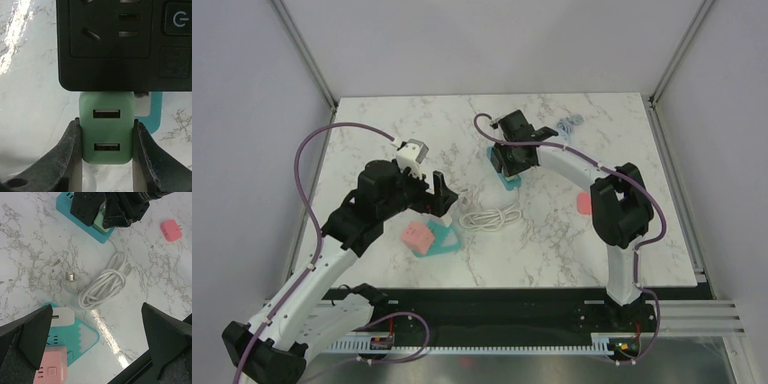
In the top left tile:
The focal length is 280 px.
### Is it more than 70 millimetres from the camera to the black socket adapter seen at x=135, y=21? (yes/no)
Yes

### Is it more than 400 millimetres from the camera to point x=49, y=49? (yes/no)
No

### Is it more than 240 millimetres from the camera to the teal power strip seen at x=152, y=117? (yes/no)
No

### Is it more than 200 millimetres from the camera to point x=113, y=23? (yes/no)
No

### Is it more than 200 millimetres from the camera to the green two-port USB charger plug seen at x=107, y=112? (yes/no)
No

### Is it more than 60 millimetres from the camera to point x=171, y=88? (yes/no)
Yes

